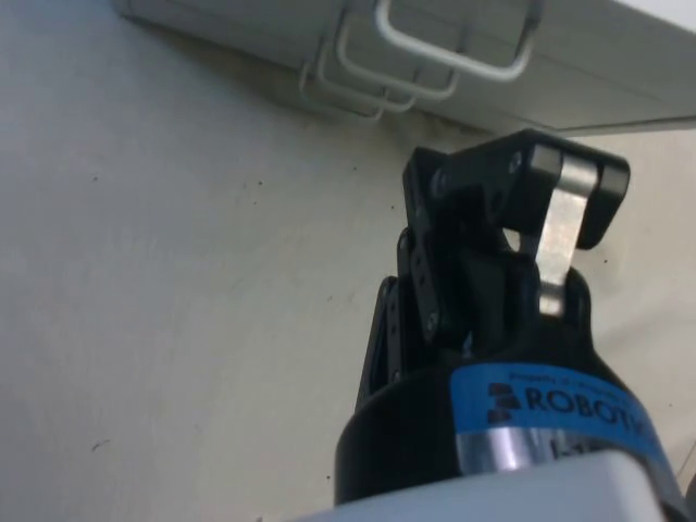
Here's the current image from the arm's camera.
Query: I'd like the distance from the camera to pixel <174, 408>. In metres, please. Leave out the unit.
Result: 0.568
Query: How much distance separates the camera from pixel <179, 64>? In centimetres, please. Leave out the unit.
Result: 53.2
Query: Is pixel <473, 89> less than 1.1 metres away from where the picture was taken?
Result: yep
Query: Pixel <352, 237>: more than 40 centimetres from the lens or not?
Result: yep
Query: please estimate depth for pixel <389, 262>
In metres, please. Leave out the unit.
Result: 0.585
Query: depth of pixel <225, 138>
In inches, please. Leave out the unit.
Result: 21.5
